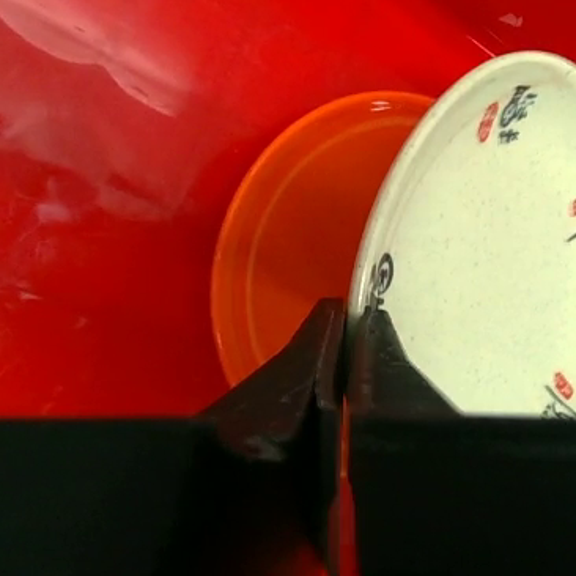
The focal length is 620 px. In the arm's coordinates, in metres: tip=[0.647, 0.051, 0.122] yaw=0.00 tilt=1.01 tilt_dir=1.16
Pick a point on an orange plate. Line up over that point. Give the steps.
Orange plate: at (295, 219)
Spot straight below the gripper: (237, 295)
Error right in the picture ≈ 0.021 m
Error up in the picture ≈ 0.027 m
Picture right, in the arm's axes = (cos(yaw), sin(yaw)) = (cos(0.00), sin(0.00)) = (1.000, 0.000)
Picture up, in the arm's axes = (-sin(yaw), cos(yaw)) = (0.000, 1.000)
Move = error right * picture right + error up * picture up = 0.021 * (1.000, 0.000) + 0.027 * (0.000, 1.000) = (0.021, 0.027) m
Target = tip + move = (0.647, 0.051) + (0.021, 0.027) = (0.668, 0.078) m
Length of the move = sqrt(0.021^2 + 0.027^2) = 0.034 m
Already lined up (within 0.02 m)? 0.034 >= 0.02, so no
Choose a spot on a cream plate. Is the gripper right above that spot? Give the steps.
Cream plate: at (498, 257)
Spot straight below the gripper: (237, 295)
Error right in the picture ≈ 0.063 m
Error up in the picture ≈ 0.015 m
Picture right, in the arm's axes = (cos(yaw), sin(yaw)) = (cos(0.00), sin(0.00)) = (1.000, 0.000)
Picture up, in the arm's axes = (-sin(yaw), cos(yaw)) = (0.000, 1.000)
Move = error right * picture right + error up * picture up = 0.063 * (1.000, 0.000) + 0.015 * (0.000, 1.000) = (0.063, 0.015) m
Target = tip + move = (0.647, 0.051) + (0.063, 0.015) = (0.710, 0.066) m
Length of the move = sqrt(0.063^2 + 0.015^2) = 0.065 m
Lined up (within 0.02 m)? 0.065 >= 0.02, so no
